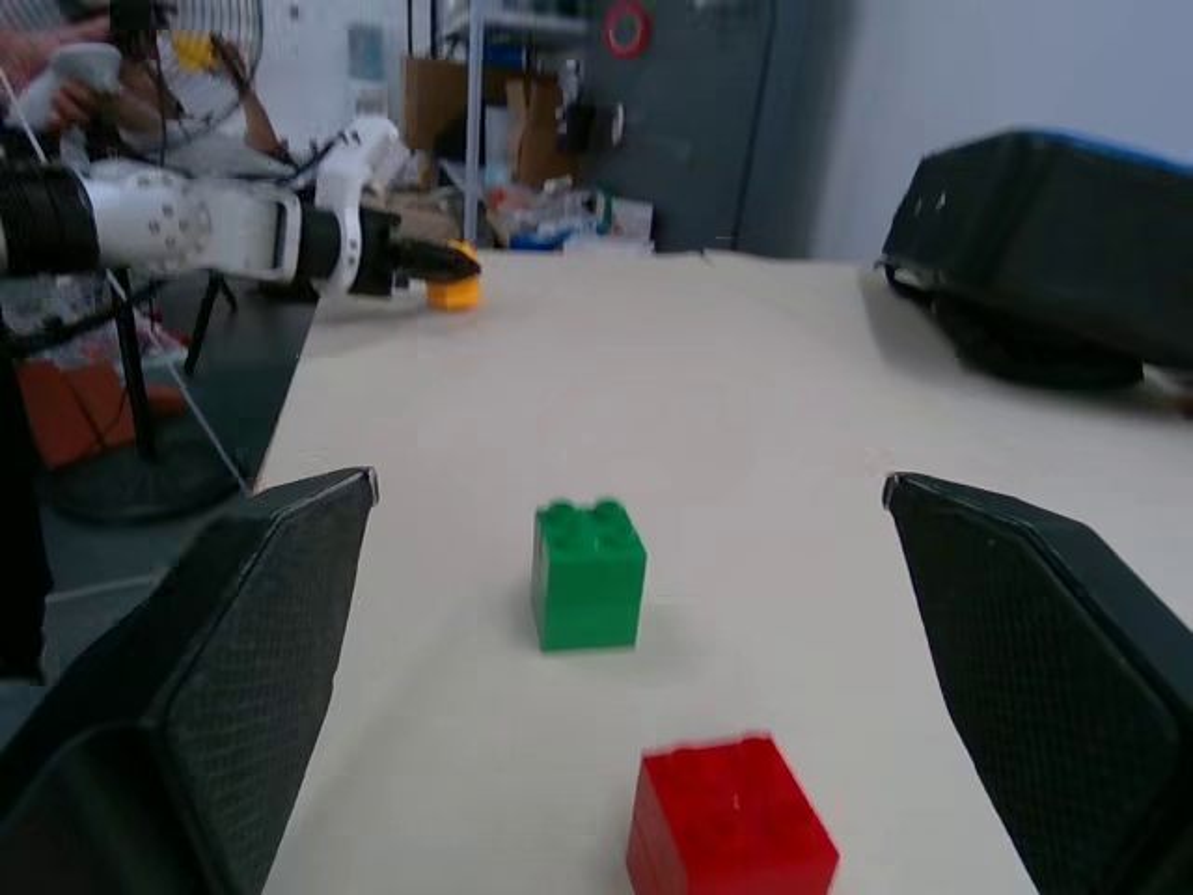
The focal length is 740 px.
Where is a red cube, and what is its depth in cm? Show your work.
Location: (727, 825)
Endpoints: (634, 815), (815, 815)
Span in the image = 815 - 634 = 181 px
Actual span ~ 3.8 cm
Depth = focal length * actual span / span in the image = 740 * 3.8 / 181 = 15.5 cm
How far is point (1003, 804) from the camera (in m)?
0.074
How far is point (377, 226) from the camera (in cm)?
49.7
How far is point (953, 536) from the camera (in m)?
0.084
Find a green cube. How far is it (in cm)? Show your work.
Location: (589, 554)
Endpoints: (589, 508), (589, 647)
Span in the image = 647 - 508 = 139 px
Actual span ~ 4.5 cm
Depth = focal length * actual span / span in the image = 740 * 4.5 / 139 = 24.0 cm
